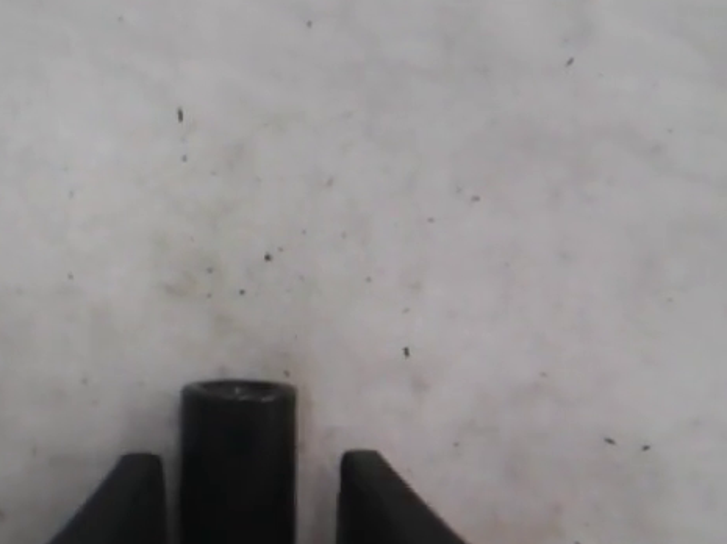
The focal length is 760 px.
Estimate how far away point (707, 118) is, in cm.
14.6
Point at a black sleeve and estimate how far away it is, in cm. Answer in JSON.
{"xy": [238, 502], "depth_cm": 11.1}
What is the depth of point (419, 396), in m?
0.133
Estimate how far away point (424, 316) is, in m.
0.134
